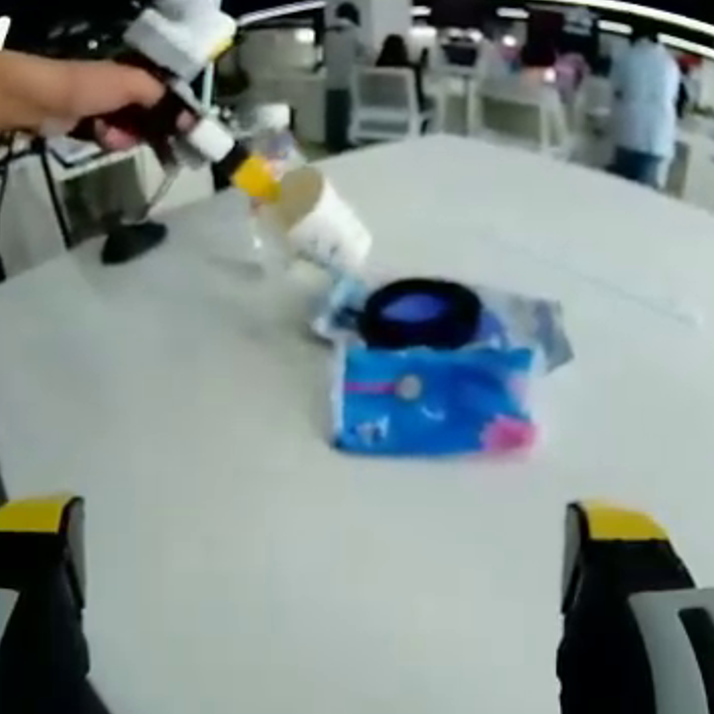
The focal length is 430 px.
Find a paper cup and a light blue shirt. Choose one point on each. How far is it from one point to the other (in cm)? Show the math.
Paper cup: pixel (322, 227), depth: about 32.1 cm
Light blue shirt: pixel (646, 71), depth: about 157.2 cm
Difference across the image: about 223.7 cm
Depth difference = 157.2 - 32.1 = 125.1 cm
Total distance = sqrt(difference across the image^2 + depth difference^2) = sqrt(223.7^2 + 125.1^2) = 256.3 cm
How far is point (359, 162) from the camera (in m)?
0.838
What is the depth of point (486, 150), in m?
0.930
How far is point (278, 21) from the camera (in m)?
4.184
